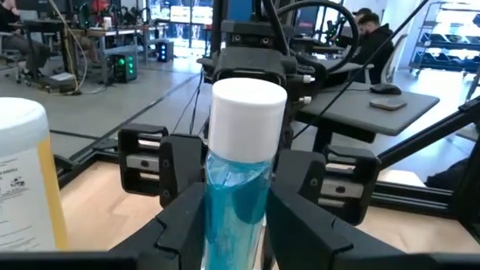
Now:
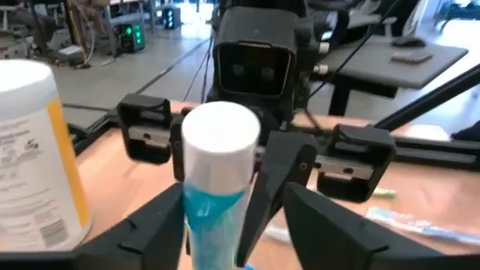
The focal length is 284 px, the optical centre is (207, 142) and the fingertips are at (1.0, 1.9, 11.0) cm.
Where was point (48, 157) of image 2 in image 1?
[33, 194]
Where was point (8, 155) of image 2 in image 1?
out of view
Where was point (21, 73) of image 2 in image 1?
[15, 112]
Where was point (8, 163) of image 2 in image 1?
out of view
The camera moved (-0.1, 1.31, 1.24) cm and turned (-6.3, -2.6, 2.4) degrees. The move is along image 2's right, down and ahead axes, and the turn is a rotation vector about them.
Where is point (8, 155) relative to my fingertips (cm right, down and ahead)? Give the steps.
In image 1: out of view, so can't triangulate
Depth by eye ≈ 25.8 cm
Right of the camera ≈ -18.3 cm
Down from the camera ≈ 1.2 cm
Offset = (right, down, depth) - fingertips = (-18.3, 1.2, 25.8) - (1.0, 1.9, 11.0) = (-19.3, -0.7, 14.8) cm
Between the fingers? no
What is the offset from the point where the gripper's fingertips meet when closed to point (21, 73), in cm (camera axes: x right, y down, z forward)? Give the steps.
In image 1: (15, 112)
Lens distortion: small
Without the rotation = (15, 112) rotated by (6.3, 2.6, -2.4) degrees = (29, 89)
Disparity in y = 89 - 73 = 16 px
Pixels from centre = 89 - 142 = -53 px
Depth = (focal length · move down - pixels from centre · move ahead) / disparity = (284 · 1.31 - (-53) · 1.24) / 16 = (372.04 - (-65.72)) / 16 = 437.76 / 16 = 27.4 cm
Right of the camera ≈ -18.2 cm
Down from the camera ≈ -6.7 cm
Offset = (right, down, depth) - fingertips = (-18.2, -6.7, 27.4) - (1.0, 1.9, 11.0) = (-19.2, -8.6, 16.4) cm
Between the fingers? no
